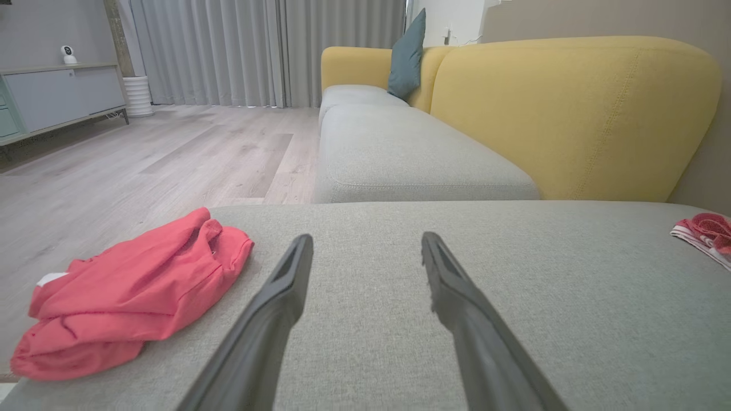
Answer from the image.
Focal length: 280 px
distance camera to pixel (298, 185): 142.9 cm
distance camera to pixel (195, 299): 23.7 cm
distance camera to pixel (151, 371): 20.7 cm
distance camera to pixel (378, 50): 260.0 cm
distance camera to pixel (100, 290): 22.2 cm
distance camera to pixel (611, 101): 56.8 cm
